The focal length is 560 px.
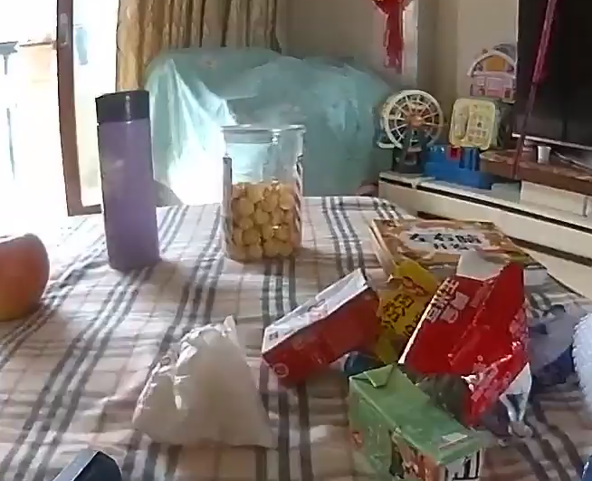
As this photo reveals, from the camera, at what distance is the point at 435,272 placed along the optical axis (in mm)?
509

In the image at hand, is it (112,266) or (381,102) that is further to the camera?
(381,102)

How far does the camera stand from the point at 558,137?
171.2cm

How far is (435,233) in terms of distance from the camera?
2.090 feet

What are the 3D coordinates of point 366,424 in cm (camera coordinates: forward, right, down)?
(29.2, 3.7, 10.0)

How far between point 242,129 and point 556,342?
399 mm

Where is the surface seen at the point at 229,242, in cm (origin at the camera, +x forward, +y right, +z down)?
(63.5, -7.6, 0.2)

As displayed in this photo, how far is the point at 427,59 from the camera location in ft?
7.440

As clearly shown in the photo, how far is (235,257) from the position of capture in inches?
24.94

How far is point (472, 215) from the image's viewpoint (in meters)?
1.828

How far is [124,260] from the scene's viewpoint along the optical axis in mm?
611

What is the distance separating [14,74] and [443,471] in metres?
4.074

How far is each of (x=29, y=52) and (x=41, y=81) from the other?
0.757 ft

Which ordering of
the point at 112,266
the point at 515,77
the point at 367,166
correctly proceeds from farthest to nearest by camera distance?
the point at 367,166 > the point at 515,77 > the point at 112,266

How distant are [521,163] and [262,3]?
1803 mm

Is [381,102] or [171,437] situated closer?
[171,437]

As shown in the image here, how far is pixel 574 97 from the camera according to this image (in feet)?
5.379
